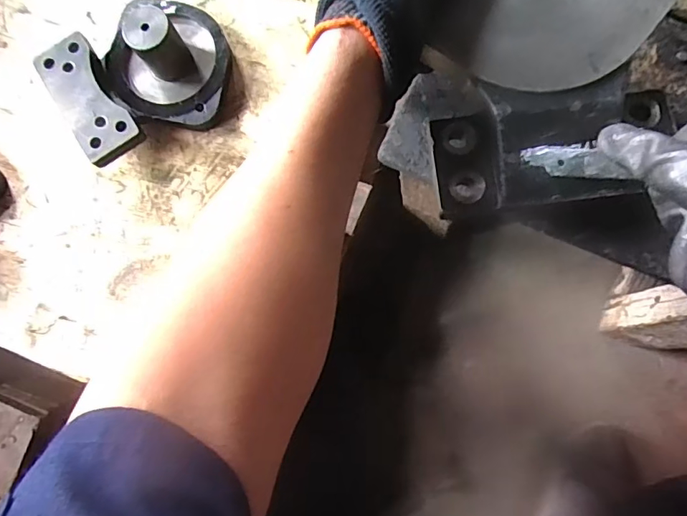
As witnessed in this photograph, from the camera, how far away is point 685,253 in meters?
0.24

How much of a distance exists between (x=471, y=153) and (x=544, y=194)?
49 mm

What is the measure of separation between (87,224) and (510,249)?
0.50 meters

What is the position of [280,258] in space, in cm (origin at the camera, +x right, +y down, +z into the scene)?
(-2.6, 0.0, 20.0)

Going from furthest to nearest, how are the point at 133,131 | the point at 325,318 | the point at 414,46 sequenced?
the point at 133,131, the point at 414,46, the point at 325,318

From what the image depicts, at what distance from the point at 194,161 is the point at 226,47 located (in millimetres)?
127

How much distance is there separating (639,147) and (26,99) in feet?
1.93

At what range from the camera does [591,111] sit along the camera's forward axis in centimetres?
28.2

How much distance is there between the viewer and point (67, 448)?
0.498 ft

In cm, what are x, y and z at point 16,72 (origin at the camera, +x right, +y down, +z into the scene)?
(-36.3, -20.6, 53.8)

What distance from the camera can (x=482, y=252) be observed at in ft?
2.11

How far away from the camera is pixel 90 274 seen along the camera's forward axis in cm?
51.2

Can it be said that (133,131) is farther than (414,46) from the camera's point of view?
Yes

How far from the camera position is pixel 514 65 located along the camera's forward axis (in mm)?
283

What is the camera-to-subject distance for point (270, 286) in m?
0.19

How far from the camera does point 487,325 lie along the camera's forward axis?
2.107 feet

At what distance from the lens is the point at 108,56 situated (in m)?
0.52

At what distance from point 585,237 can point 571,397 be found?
1.097 ft

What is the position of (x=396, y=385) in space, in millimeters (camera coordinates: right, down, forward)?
(69, 164, 643)

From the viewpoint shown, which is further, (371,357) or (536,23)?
(371,357)

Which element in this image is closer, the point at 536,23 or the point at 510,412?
the point at 536,23

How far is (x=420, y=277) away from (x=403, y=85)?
0.40m

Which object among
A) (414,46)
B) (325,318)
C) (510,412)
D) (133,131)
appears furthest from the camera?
(510,412)
